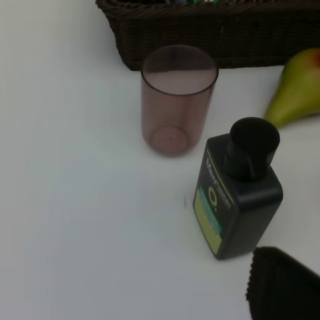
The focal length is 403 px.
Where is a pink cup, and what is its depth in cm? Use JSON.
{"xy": [177, 100], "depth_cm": 33.7}
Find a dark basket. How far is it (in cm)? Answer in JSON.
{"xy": [214, 34], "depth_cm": 42.7}
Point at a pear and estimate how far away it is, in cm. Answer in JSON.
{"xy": [297, 90], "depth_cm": 39.9}
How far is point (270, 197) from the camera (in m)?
0.265
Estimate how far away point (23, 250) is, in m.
0.355
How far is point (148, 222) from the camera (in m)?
0.372
